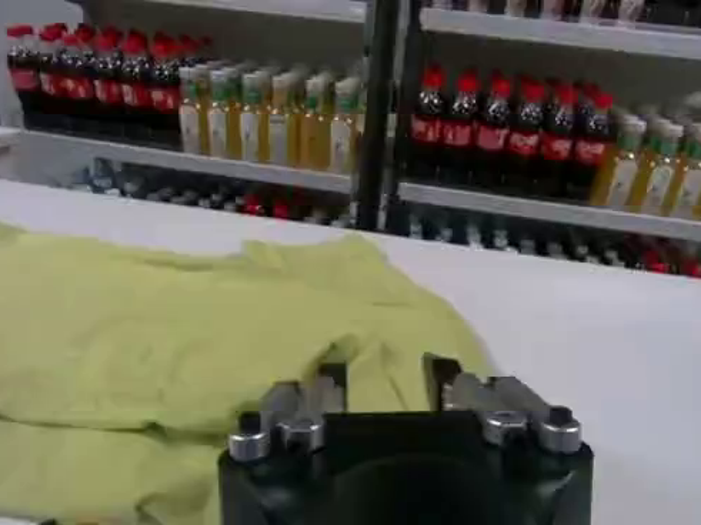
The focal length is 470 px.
Relative to the camera, the T-shirt at (130, 328) sits at a depth of 379 mm.
Relative to the camera, the surface at (481, 318) sits at a depth of 432 mm.
Relative to the camera, the surface at (697, 33) sits at a depth of 872 mm.
Relative to the camera, the surface at (209, 234) sits at a depth of 557 mm.
Relative to the camera, the surface at (571, 257) sits at a depth of 1170 mm.
Relative to the camera, the surface at (194, 39) sits at a depth of 1275 mm.
Seen from the camera, the surface at (468, 93) lies at a depth of 999 mm.
